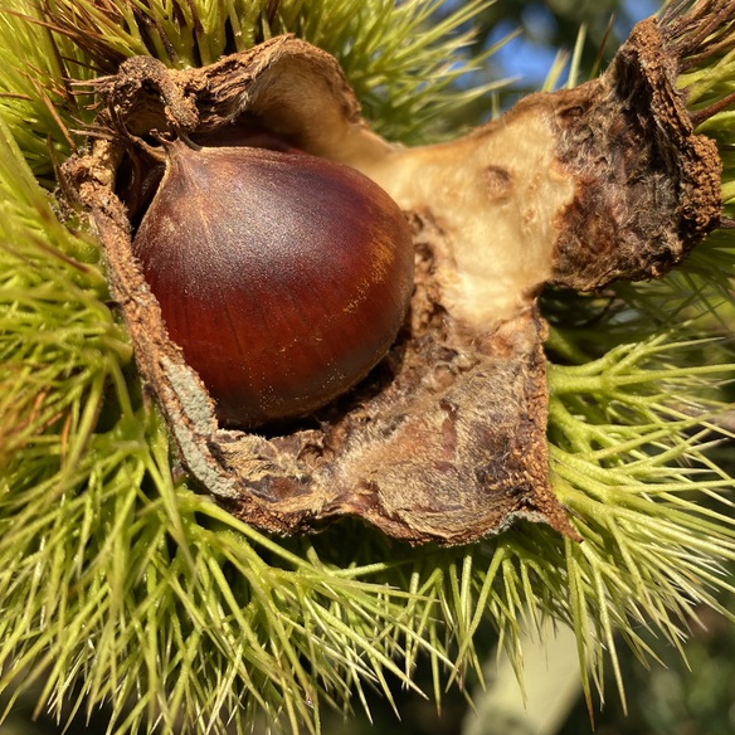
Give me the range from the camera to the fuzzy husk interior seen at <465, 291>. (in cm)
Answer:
It's about 14.7 cm away.
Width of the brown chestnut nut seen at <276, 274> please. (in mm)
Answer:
About 25 mm across.
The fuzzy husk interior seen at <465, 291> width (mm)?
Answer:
I'd estimate 51 mm.
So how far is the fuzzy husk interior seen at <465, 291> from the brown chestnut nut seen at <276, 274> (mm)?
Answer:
Roughly 26 mm in a straight line.
